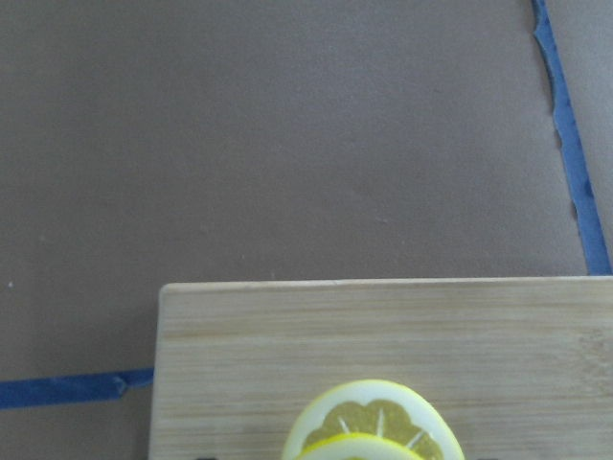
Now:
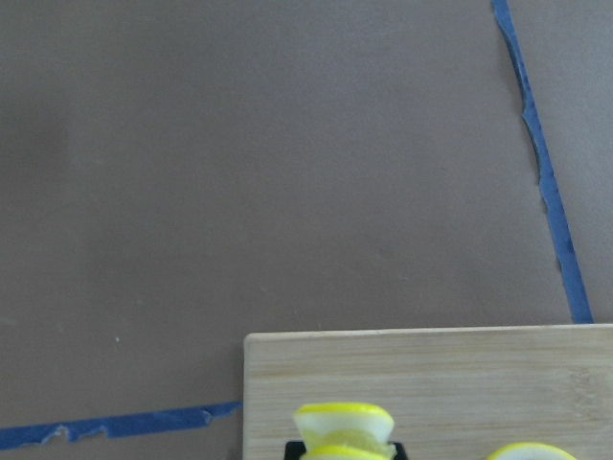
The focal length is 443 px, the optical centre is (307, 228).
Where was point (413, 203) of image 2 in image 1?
[397, 130]
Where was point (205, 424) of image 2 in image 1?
[117, 394]
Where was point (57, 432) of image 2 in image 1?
out of view
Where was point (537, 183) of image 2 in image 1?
[551, 113]
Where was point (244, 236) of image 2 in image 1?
[184, 162]
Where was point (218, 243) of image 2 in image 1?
[150, 170]
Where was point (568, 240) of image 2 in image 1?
[586, 181]
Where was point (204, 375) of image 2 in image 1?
[121, 332]
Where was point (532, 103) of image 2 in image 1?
[546, 20]
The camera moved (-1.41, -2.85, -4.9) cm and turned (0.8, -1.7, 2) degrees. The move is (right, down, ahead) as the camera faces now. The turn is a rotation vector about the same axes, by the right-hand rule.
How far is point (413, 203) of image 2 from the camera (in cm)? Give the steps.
Same point in image 1: (397, 130)
Lens distortion: small
Corrected for the turn = (397, 130) rotated by (-0.8, 1.7, -2) degrees = (407, 133)
Shift in y = 133 - 203 = -70 px
Pixels from centre = 133 - 228 = -95 px
Depth = (focal length * move down - pixels from centre * move ahead) / shift = (443 * (-2.85) - (-95) * (-4.9)) / (-70) = (-1262.55 - 465.5) / (-70) = -1728.05 / (-70) = 24.7 cm
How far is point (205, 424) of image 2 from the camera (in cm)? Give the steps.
Same point in image 1: (117, 394)
Lens distortion: small
Corrected for the turn = (117, 394) rotated by (-0.8, 1.7, -2) degrees = (137, 405)
Shift in x = 137 - 205 = -68 px
Pixels from centre = 137 - 307 = -170 px
Depth = (focal length * move right - pixels from centre * move ahead) / shift = (443 * (-1.41) - (-170) * (-4.9)) / (-68) = (-624.63 - 833) / (-68) = -1457.63 / (-68) = 21.4 cm
